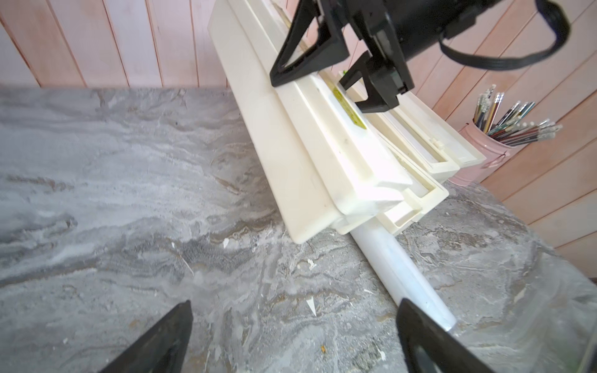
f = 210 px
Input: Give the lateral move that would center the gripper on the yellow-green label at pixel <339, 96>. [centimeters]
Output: 4.1 centimeters right
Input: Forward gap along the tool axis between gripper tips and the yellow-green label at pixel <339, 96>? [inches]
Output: ~5.5 inches
